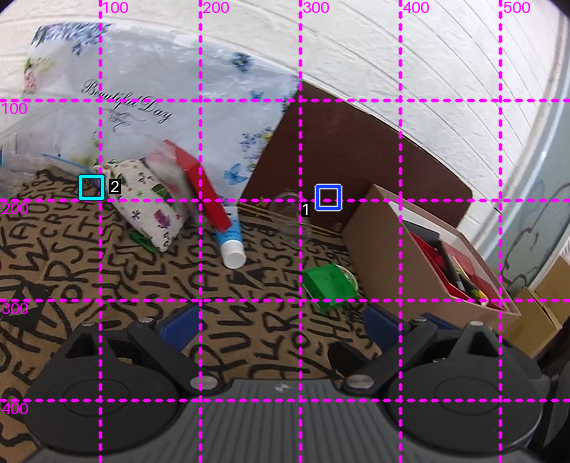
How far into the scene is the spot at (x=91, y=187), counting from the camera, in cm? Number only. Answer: 32.1
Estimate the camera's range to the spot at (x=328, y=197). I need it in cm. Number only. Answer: 46.3
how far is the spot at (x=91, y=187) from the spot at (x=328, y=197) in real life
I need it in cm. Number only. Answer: 40.0
